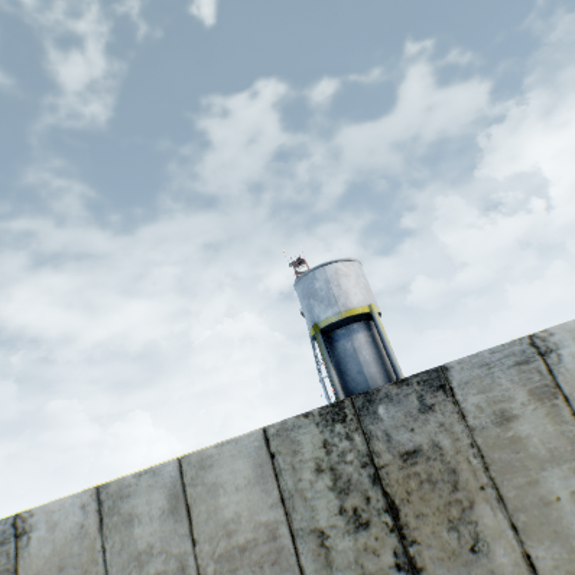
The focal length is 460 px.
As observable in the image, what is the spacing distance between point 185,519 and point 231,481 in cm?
73

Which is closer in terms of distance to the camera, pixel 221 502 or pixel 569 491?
pixel 569 491

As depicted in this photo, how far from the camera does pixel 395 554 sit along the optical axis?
226 inches

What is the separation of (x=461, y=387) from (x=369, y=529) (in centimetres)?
202

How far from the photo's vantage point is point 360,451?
20.1ft

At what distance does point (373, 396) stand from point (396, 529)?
1.48 metres

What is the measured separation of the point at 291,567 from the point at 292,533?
333 millimetres

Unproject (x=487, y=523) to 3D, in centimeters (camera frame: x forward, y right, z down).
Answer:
(565, 226, 264)

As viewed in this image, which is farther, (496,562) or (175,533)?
(175,533)

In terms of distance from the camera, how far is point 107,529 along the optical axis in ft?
21.1

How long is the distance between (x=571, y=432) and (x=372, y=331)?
19.2 m

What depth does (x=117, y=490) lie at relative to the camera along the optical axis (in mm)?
6555

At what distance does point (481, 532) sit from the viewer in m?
5.63

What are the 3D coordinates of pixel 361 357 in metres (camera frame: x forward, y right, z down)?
(24.18, 3.76, 3.43)

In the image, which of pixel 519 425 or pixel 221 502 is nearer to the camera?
pixel 519 425

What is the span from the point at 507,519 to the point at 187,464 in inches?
155

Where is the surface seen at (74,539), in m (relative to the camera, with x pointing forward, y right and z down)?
(6.47, -2.81, 3.26)

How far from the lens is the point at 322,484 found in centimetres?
609

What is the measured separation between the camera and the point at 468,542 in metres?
5.63

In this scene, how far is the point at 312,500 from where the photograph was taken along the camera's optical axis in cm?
606

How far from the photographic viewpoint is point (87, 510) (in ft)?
21.5
